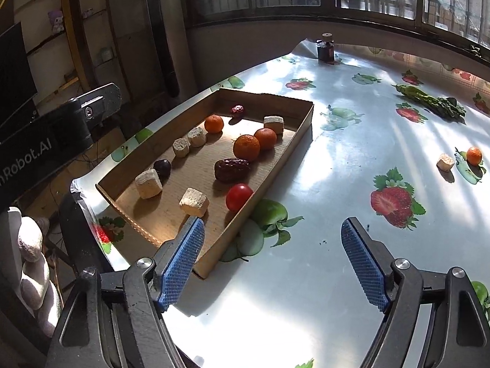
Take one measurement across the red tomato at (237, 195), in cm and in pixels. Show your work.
Real size ≈ 3.2 cm
Opposite edges: (227, 208), (247, 184)
Size in pixels = √((247 − 227)² + (208 − 184)²) = 31 px
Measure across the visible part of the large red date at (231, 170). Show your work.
Real size ≈ 4.3 cm
Opposite edges: (214, 173), (249, 167)
Size in pixels = √((249 − 214)² + (173 − 167)²) = 36 px
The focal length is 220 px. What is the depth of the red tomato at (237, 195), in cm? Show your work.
Depth = focal length × real size ÷ size in pixels = 220 × 3.2 ÷ 31 = 22.7 cm
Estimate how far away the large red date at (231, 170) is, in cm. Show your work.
Depth = focal length × real size ÷ size in pixels = 220 × 4.3 ÷ 36 = 26.3 cm
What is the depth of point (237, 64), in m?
1.702
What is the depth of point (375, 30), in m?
1.000
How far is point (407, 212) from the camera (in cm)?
21.0
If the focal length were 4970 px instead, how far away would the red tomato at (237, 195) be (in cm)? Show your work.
Depth = focal length × real size ÷ size in pixels = 4970 × 3.2 ÷ 31 = 513.0 cm
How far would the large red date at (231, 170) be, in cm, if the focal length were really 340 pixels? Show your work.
Depth = focal length × real size ÷ size in pixels = 340 × 4.3 ÷ 36 = 40.6 cm
